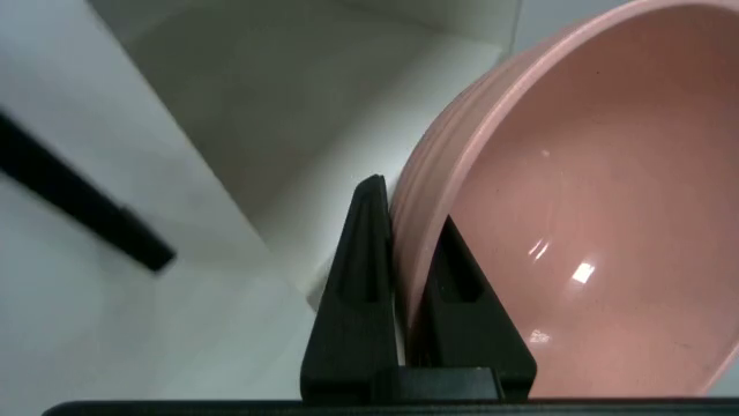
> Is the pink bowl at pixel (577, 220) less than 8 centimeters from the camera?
nope
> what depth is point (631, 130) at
16.2 centimeters
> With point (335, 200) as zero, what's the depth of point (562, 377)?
-19.5 centimeters
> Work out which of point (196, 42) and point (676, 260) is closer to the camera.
point (676, 260)
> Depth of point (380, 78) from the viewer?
48.1 centimeters
